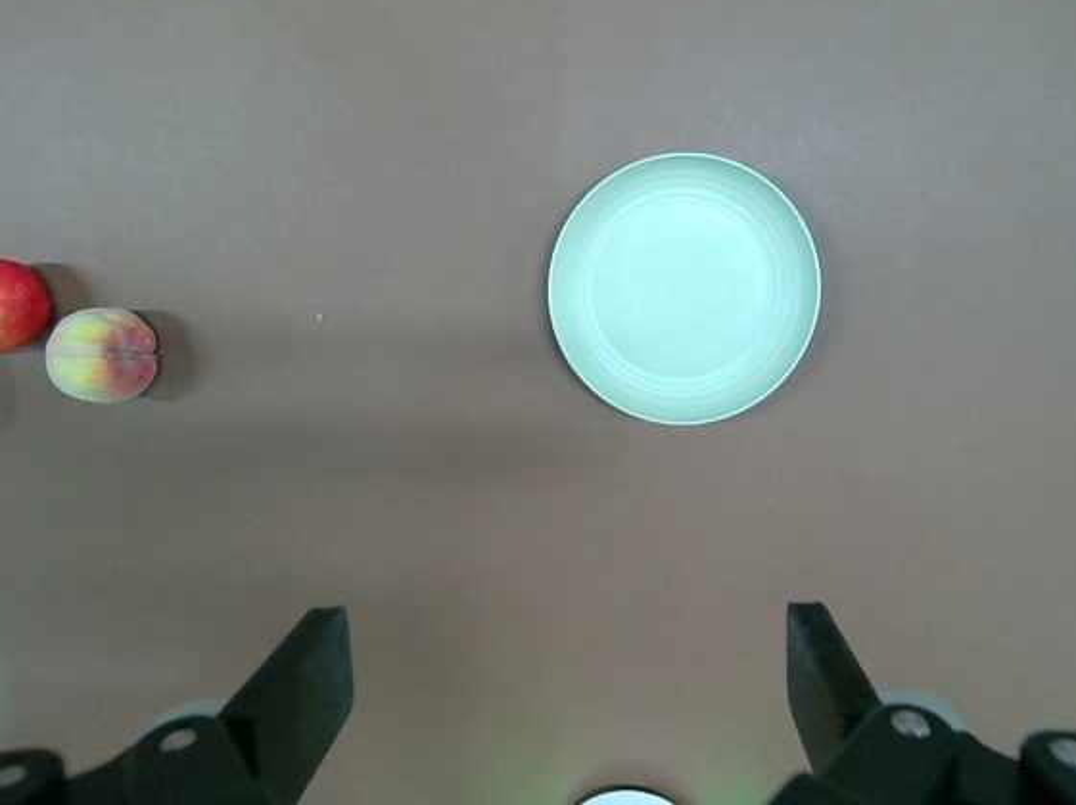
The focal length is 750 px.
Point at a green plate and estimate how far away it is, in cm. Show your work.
Location: (683, 288)
Edge pixels: (547, 290), (821, 290)
Apparent size = 821 - 547 = 274 px
True size ≈ 22.5 cm
Distance from the camera = focal length * true size / apparent size = 750 * 22.5 / 274 = 61.6 cm
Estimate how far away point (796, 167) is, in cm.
61.1
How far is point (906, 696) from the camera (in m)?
0.683
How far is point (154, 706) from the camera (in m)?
0.707
